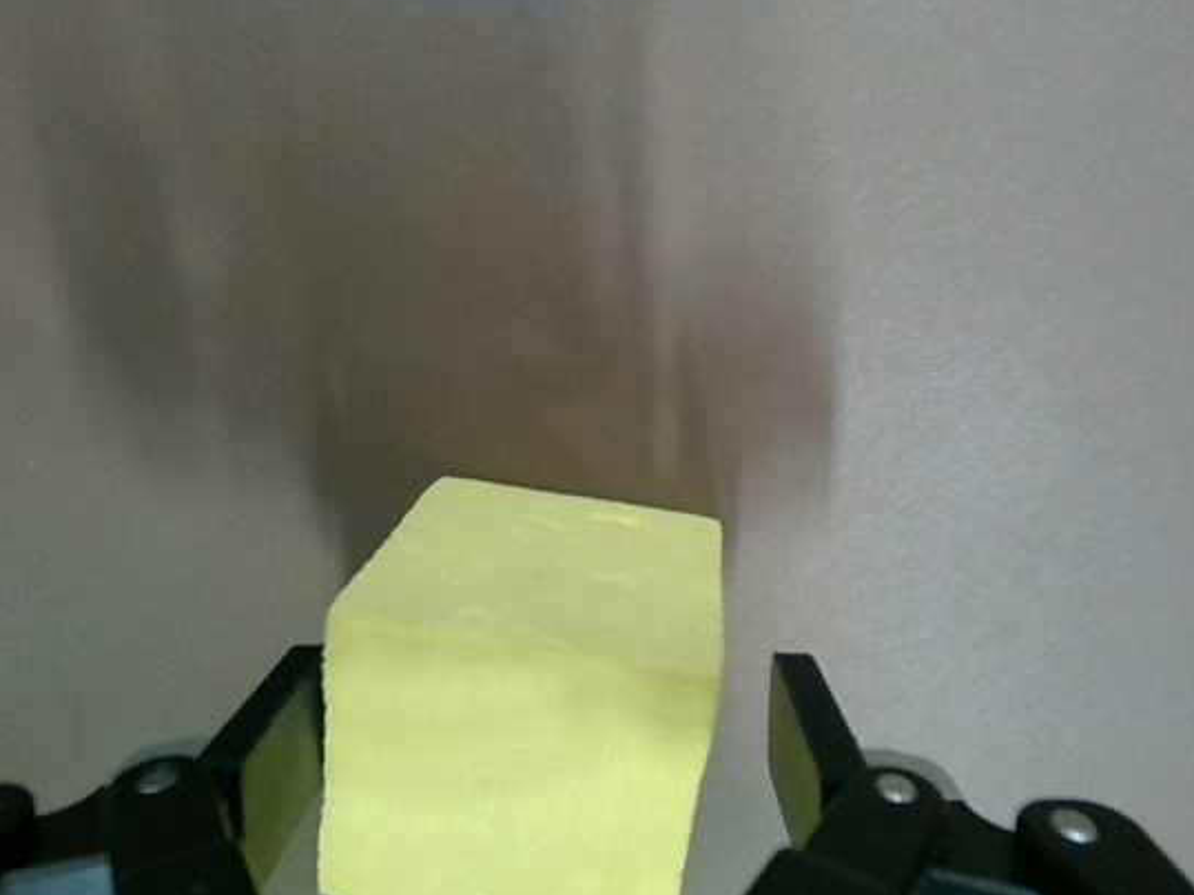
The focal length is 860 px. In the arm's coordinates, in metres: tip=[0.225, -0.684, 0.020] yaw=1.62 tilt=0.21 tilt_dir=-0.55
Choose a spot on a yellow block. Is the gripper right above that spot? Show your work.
Yellow block: pixel (526, 718)
Where the gripper would land: (553, 706)
Error right in the picture ≈ 0.003 m
Error up in the picture ≈ 0.022 m
Picture right, in the arm's axes = (cos(yaw), sin(yaw)) = (cos(1.62), sin(1.62)) = (-0.049, 0.999)
Picture up, in the arm's axes = (-sin(yaw), cos(yaw)) = (-0.999, -0.049)
Move = error right · picture right + error up · picture up = 0.003 · (-0.049, 0.999) + 0.022 · (-0.999, -0.049) = (-0.022, 0.002) m
Target = tip + move = (0.225, -0.684) + (-0.022, 0.002) = (0.203, -0.682) m
Length of the move = √((-0.022)² + 0.002²) = 0.022 m
Lined up (within 0.02 m)? 0.022 ≥ 0.02, so no
